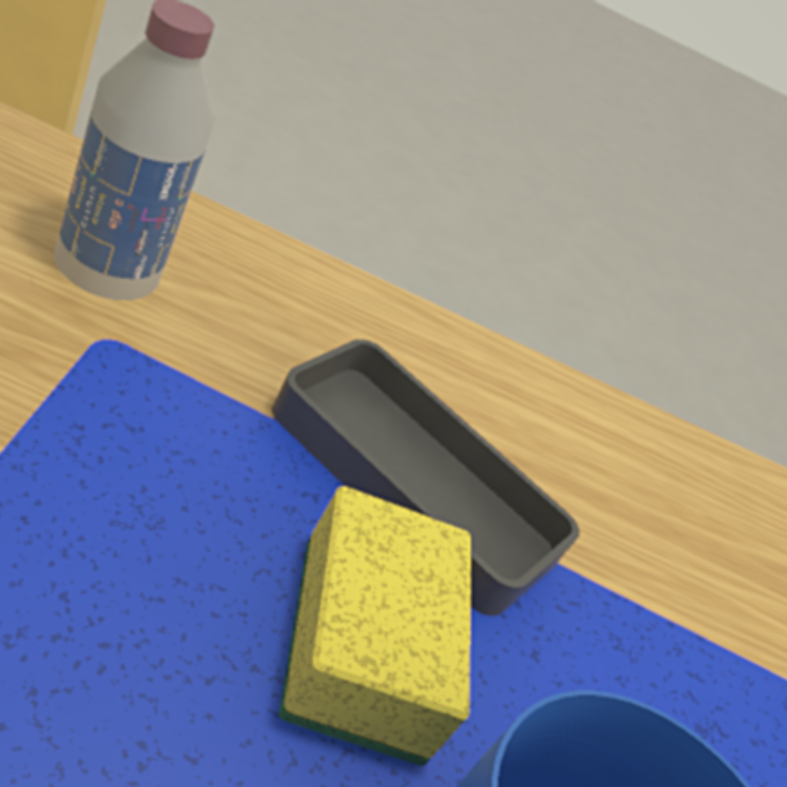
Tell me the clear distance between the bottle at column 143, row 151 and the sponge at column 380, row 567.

17.3 centimetres.

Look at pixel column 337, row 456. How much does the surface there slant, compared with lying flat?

90 deg.

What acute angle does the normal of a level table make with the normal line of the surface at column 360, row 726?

88 deg.

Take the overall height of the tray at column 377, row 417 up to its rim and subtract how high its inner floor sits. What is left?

2.0 centimetres.

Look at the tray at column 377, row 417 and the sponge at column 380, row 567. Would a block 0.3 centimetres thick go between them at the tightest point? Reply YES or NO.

YES.

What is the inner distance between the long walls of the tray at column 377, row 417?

6.8 centimetres.

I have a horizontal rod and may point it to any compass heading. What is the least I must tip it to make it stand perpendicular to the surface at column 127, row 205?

0 deg.

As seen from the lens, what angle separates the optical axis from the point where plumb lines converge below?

54 deg.

